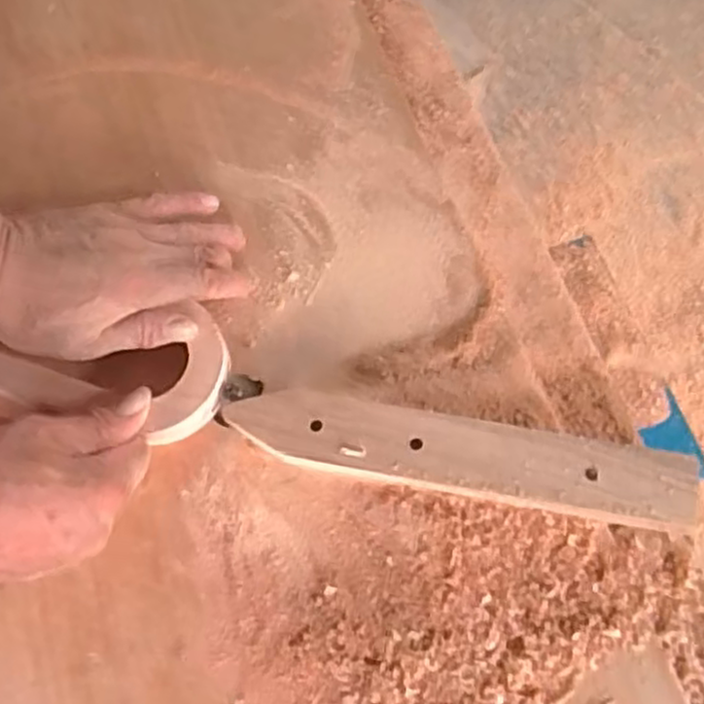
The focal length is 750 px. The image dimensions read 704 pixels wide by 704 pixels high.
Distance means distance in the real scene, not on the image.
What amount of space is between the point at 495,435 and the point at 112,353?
0.234m

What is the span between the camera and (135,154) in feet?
1.751

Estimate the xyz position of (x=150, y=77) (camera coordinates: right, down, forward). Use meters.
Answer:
(-0.151, -0.206, 0.553)

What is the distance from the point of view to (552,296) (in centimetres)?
50.5

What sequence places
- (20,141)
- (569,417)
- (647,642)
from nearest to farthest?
(647,642)
(569,417)
(20,141)

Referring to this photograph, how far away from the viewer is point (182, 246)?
472 mm

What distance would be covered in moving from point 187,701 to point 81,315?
0.716 ft

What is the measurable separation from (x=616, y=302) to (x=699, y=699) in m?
0.446

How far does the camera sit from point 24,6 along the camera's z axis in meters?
0.574

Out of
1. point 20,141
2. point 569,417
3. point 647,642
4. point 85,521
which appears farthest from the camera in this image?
point 20,141

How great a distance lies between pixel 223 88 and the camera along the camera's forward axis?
1.798 ft

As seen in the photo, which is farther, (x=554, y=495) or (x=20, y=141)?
(x=20, y=141)

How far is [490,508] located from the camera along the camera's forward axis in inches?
17.42

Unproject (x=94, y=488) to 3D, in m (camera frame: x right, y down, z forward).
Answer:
(-0.129, 0.068, 0.386)

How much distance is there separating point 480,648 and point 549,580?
5.4 centimetres

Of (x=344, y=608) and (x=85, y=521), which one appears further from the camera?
(x=344, y=608)

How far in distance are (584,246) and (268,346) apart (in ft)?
1.486

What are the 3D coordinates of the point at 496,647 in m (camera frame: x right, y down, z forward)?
(0.080, 0.162, 0.420)

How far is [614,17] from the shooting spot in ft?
4.952

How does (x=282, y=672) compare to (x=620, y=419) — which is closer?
(x=282, y=672)

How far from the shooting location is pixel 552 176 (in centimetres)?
141.3

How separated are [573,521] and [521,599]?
0.055 meters

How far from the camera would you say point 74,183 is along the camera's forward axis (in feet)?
1.714
